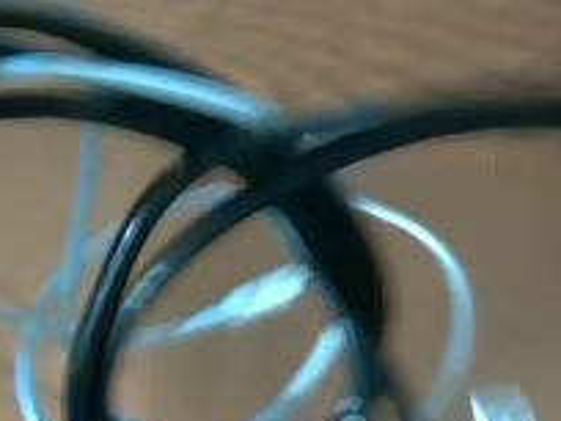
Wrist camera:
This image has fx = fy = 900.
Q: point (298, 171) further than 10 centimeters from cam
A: Yes.
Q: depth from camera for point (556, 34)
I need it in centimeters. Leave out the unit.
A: 35.2
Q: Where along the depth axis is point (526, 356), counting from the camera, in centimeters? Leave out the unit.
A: 33.2
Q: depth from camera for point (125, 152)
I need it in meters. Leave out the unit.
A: 0.639
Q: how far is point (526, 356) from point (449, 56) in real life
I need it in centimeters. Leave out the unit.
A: 14.2
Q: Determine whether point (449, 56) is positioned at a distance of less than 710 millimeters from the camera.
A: Yes.
